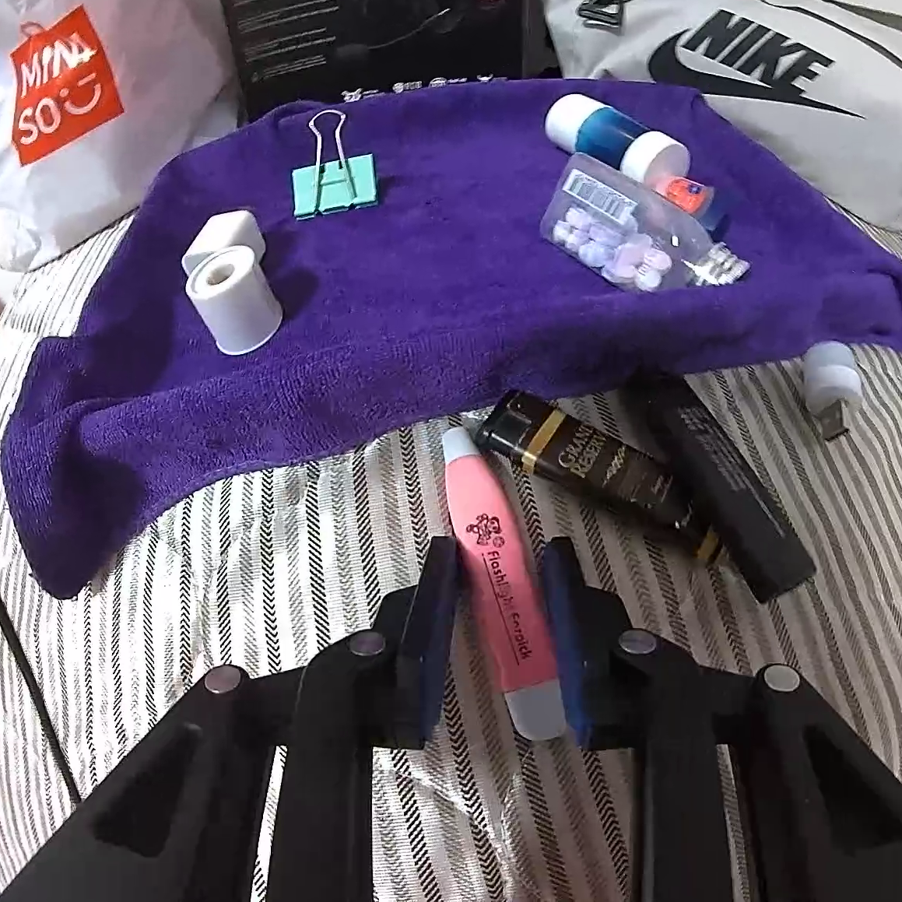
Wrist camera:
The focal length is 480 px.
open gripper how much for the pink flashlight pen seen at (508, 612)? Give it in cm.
About 1.5cm

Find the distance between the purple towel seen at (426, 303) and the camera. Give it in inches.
About 6.8in

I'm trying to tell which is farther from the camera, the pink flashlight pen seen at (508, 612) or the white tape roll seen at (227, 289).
The white tape roll

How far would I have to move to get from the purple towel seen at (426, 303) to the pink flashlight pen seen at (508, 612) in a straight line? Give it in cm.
About 11.4cm

